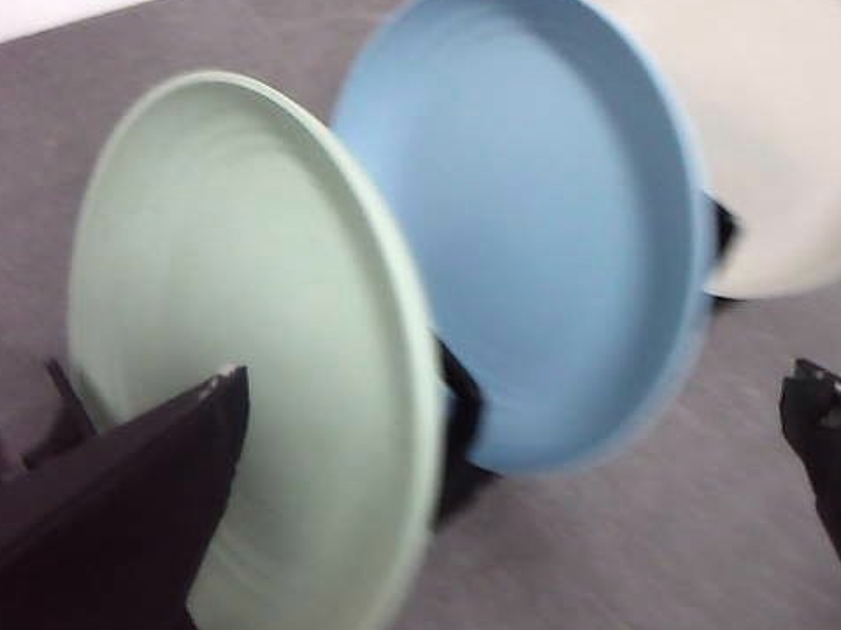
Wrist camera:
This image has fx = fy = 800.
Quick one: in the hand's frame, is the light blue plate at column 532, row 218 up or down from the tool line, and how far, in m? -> down by 0.04 metres
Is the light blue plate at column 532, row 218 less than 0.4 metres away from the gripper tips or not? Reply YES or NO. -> YES
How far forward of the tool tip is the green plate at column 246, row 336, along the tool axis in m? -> 0.16 metres
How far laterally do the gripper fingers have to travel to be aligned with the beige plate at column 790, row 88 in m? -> right by 0.14 metres
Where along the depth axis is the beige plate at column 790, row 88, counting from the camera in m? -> 0.42 metres
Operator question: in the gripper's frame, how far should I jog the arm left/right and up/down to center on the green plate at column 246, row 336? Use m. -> left by 0.10 metres, then down by 0.07 metres
